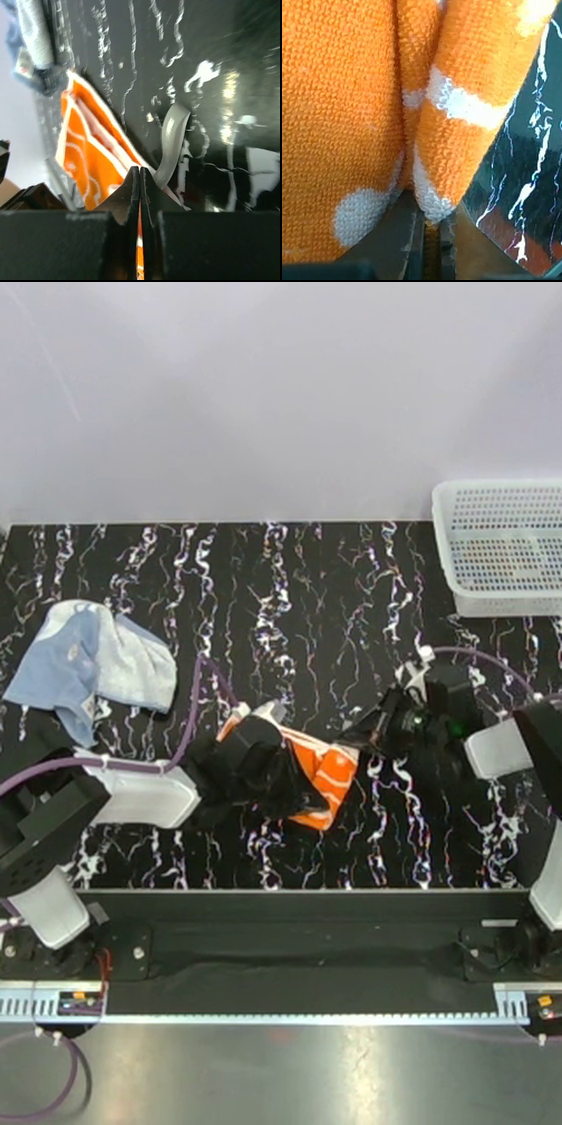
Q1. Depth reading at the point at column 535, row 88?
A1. 190 mm.

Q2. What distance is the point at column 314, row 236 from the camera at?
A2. 118 mm.

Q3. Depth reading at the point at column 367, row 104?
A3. 117 mm.

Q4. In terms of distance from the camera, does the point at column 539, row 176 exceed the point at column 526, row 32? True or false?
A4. True.

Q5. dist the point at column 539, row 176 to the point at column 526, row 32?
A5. 122 mm.

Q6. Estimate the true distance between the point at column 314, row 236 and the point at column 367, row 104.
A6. 38 mm.

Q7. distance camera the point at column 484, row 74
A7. 110 mm.

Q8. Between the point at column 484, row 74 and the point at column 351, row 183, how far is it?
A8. 47 mm.

